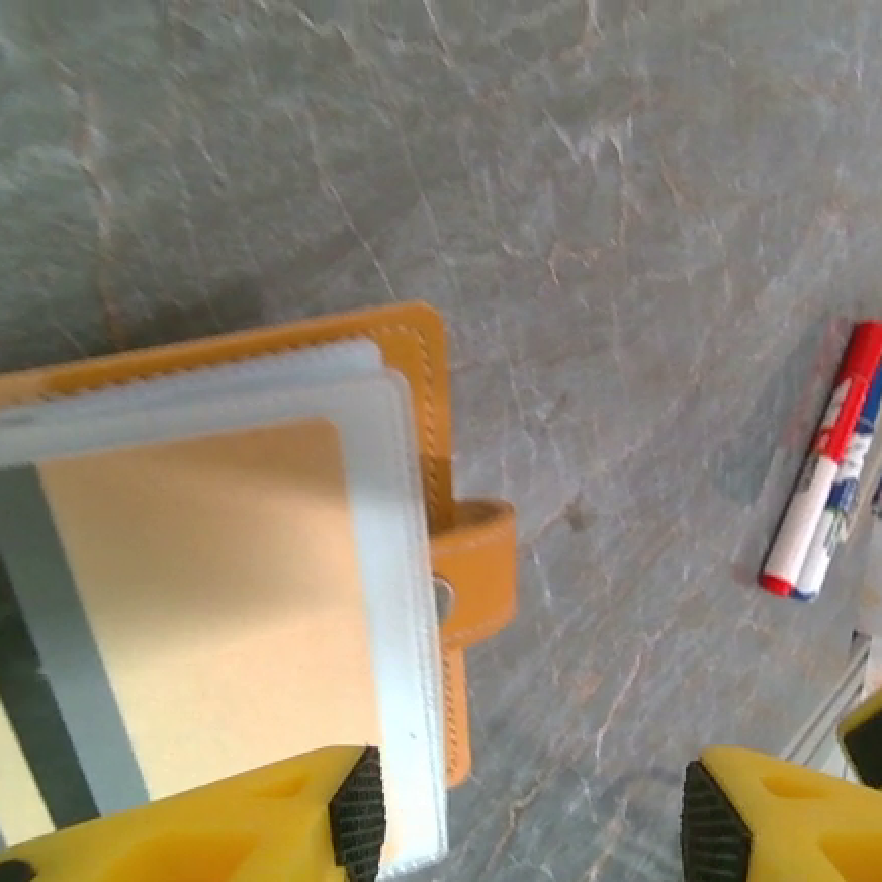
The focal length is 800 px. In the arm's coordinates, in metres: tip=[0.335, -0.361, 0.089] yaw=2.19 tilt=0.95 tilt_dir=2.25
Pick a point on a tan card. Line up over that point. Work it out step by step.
Tan card: pixel (209, 607)
Where the gripper would land: (301, 660)
Offset right in the image: about -0.009 m
Offset up in the image: about 0.011 m
Image right, in the arm's axes = (cos(yaw), sin(yaw)) = (cos(2.19), sin(2.19)) = (-0.580, 0.814)
Image up, in the arm's axes = (-sin(yaw), cos(yaw)) = (-0.814, -0.580)
Move = offset right * image right + offset up * image up = -0.009 * (-0.580, 0.814) + 0.011 * (-0.814, -0.580) = (-0.004, -0.014) m
Goal = tip + move = (0.335, -0.361) + (-0.004, -0.014) = (0.331, -0.375) m
Length of the move = sqrt((-0.004)^2 + (-0.014)^2) = 0.015 m
Lined up before the move (within 0.02 m)? 0.015 < 0.02, so yes
